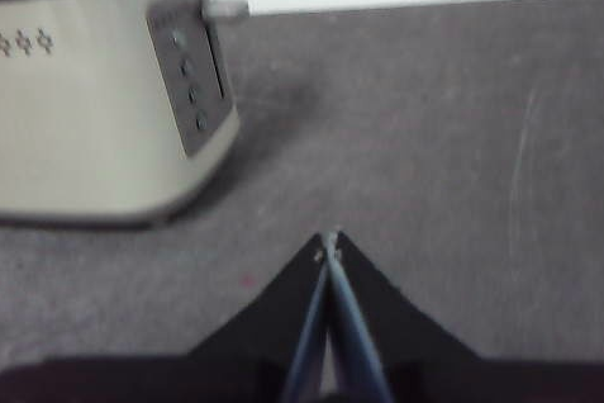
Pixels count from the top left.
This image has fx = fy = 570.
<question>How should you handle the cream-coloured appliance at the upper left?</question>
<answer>Gently, in case it's hot</answer>
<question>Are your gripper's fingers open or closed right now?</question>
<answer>Your gripper is closed, with its fingertips together.</answer>
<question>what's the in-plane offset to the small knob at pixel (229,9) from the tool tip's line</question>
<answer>Shift 2.7 in left and 0.5 in up.</answer>
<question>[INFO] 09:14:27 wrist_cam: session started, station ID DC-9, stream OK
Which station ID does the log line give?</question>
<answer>DC-9</answer>
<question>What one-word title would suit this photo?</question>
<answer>Countertop</answer>
